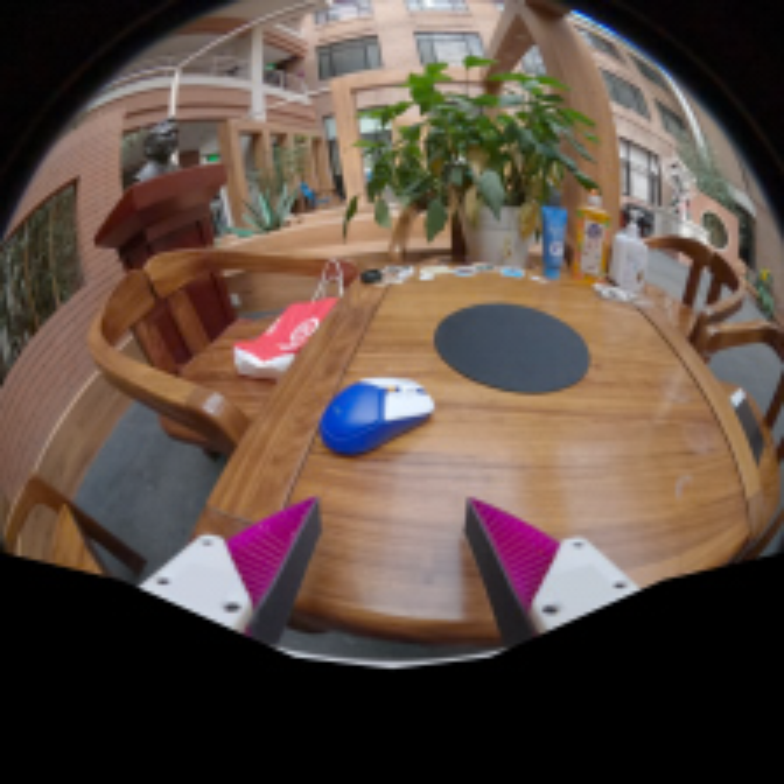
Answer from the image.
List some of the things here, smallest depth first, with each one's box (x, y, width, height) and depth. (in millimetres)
- blue and white mouse: [318, 378, 116, 77]; 257 mm
- black round mat: [434, 304, 158, 88]; 364 mm
- yellow bottle: [574, 189, 38, 95]; 447 mm
- white pump bottle: [609, 217, 39, 77]; 478 mm
- blue tube: [542, 206, 25, 74]; 483 mm
- red paper bag: [234, 298, 106, 80]; 626 mm
- wooden chair: [88, 248, 238, 207]; 713 mm

